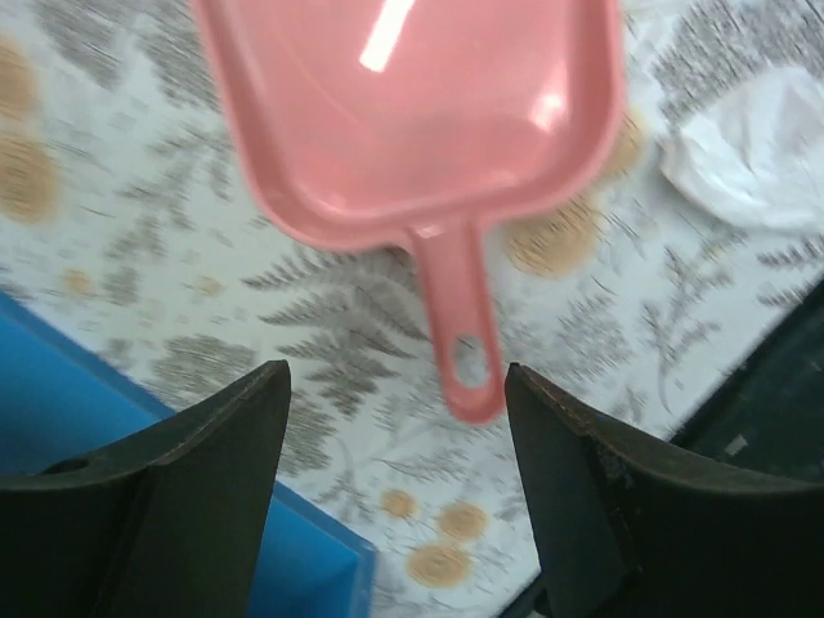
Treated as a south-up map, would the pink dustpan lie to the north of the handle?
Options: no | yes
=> no
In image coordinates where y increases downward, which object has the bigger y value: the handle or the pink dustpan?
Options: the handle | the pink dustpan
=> the handle
